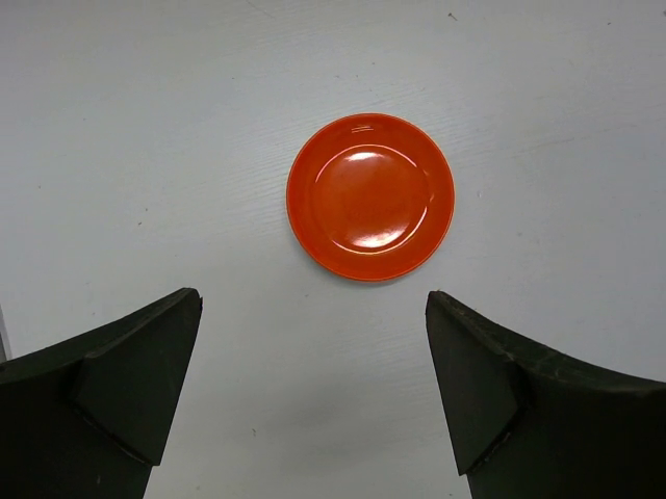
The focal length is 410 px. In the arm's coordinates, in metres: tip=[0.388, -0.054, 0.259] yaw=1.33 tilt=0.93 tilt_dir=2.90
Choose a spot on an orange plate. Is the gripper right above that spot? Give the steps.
Orange plate: pixel (370, 194)
Where the gripper would land: (322, 283)
Error right in the image ≈ 0.044 m
Error up in the image ≈ 0.083 m
Image right, in the arm's axes = (cos(yaw), sin(yaw)) = (cos(1.33), sin(1.33)) = (0.238, 0.971)
Image up, in the arm's axes = (-sin(yaw), cos(yaw)) = (-0.971, 0.238)
Move = error right × image right + error up × image up = 0.044 × (0.238, 0.971) + 0.083 × (-0.971, 0.238) = (-0.070, 0.062) m
New position = tip + move = (0.388, -0.054) + (-0.070, 0.062) = (0.318, 0.008) m
Length of the move = √((-0.070)² + 0.062²) = 0.094 m
Lined up (within 0.02 m)? 0.094 ≥ 0.02, so no
